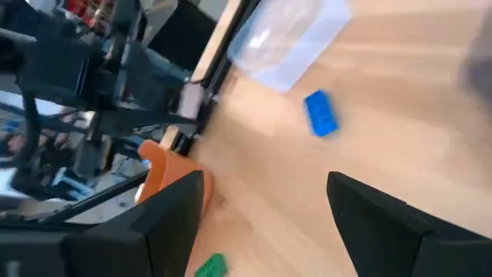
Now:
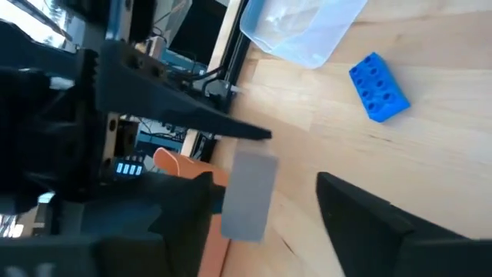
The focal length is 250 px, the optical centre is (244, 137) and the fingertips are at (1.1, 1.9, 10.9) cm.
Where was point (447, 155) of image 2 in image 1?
[356, 162]
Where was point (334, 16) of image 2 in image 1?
[299, 57]
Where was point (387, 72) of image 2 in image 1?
[326, 104]
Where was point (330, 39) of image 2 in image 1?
[294, 74]
